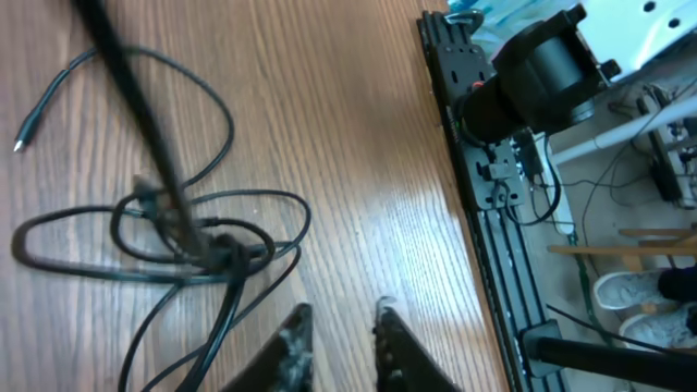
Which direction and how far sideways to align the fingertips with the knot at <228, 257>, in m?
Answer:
0.104 metres left
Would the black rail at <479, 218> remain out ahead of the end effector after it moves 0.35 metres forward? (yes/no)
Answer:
no
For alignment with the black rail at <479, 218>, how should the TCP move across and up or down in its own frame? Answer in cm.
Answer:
14.0 centimetres right, 11.7 centimetres down
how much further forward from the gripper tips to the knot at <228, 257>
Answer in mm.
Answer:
about 179 millimetres
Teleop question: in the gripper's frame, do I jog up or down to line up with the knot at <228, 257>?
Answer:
down
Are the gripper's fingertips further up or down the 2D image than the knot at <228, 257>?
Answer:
down
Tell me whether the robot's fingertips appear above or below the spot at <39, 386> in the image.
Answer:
above
